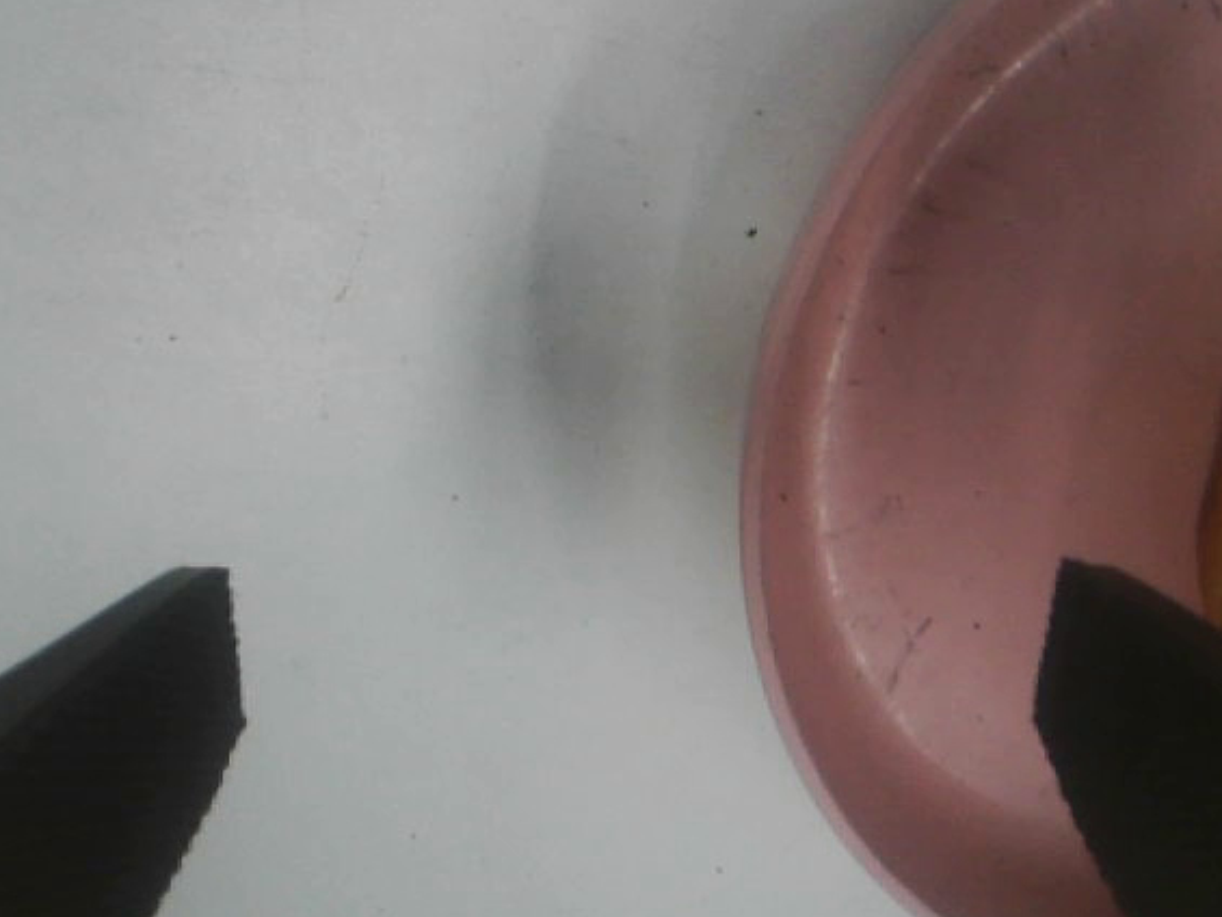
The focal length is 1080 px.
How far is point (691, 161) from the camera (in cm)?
18.9
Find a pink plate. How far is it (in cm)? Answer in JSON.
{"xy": [1056, 260], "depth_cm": 18.8}
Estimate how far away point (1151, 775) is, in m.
0.10
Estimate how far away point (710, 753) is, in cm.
21.8
